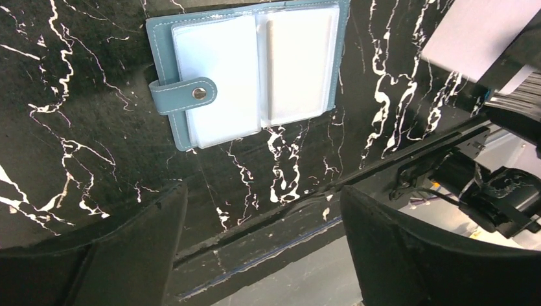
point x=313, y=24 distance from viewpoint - 21.9 centimetres.
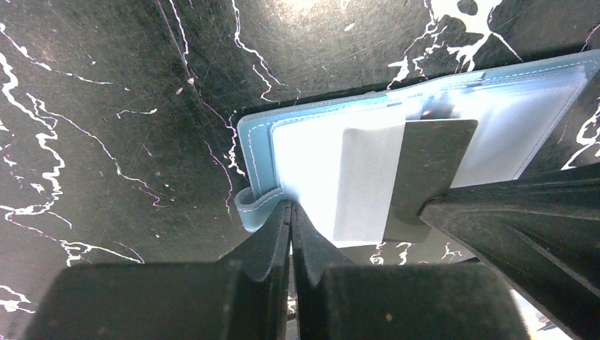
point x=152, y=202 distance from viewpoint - 13.5 centimetres.
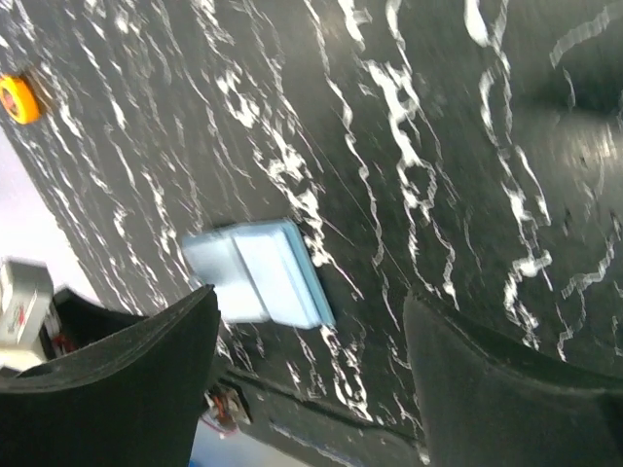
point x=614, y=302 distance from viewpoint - 22.4 centimetres.
